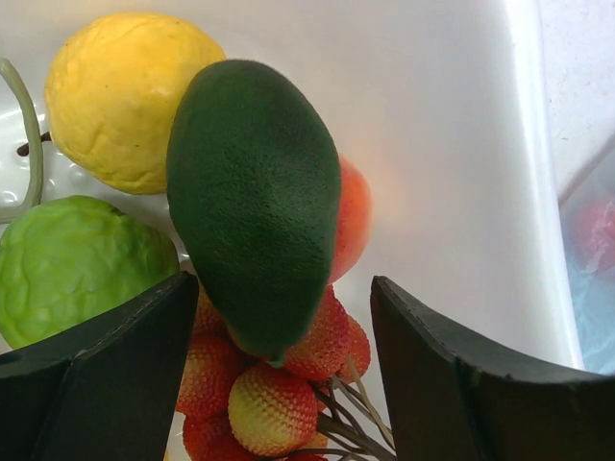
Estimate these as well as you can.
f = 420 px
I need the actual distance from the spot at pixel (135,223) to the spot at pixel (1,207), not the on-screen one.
Approximately 8.2 centimetres

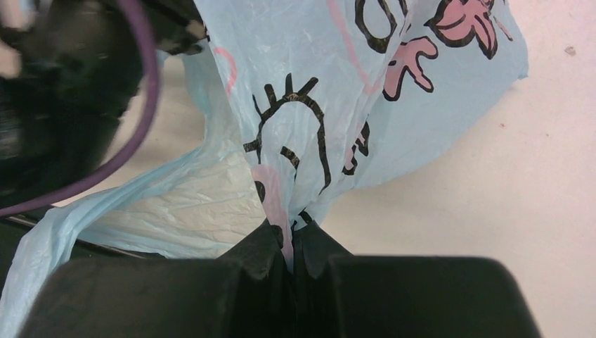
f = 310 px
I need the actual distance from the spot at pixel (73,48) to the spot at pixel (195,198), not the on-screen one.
Approximately 18.3 centimetres

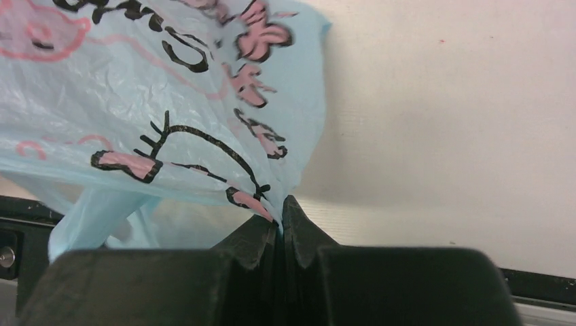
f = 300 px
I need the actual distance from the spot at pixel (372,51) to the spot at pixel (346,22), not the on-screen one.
Approximately 4.5 centimetres

